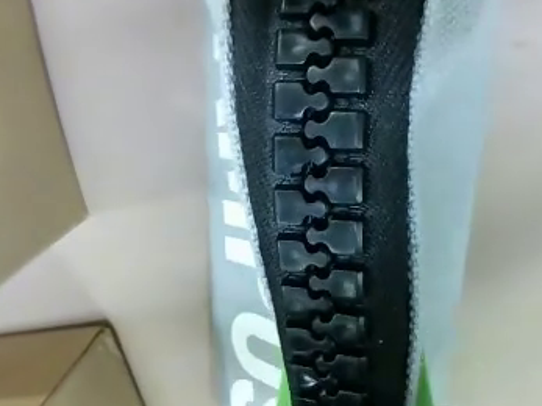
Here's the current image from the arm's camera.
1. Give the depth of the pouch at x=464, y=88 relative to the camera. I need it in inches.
Approximately 6.3 in.
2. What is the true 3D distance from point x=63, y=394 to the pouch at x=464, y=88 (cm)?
Roughly 16.2 cm in a straight line.
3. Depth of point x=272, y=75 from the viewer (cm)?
It's about 7.7 cm away.
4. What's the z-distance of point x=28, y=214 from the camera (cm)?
That's 16.9 cm.
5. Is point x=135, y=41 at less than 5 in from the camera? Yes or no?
No
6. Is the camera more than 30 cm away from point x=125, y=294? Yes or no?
No
